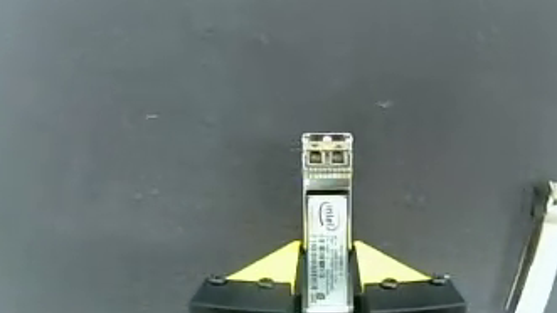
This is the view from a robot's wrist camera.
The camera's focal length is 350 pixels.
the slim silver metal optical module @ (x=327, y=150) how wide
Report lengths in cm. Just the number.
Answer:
1.4
